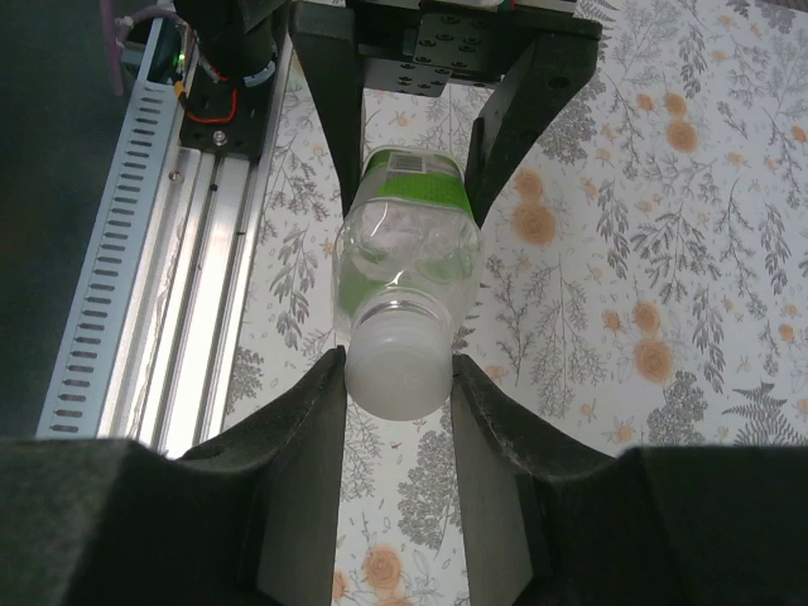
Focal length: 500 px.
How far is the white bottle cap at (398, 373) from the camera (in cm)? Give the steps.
True size ~ 3.2 cm
Edges: (398, 311), (398, 419)
Size in pixels = 419 - 311 = 108 px
Depth = focal length * true size / size in pixels = 500 * 3.2 / 108 = 14.8 cm
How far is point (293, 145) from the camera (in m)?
0.458
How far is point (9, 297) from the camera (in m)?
0.382
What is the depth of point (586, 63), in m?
0.165
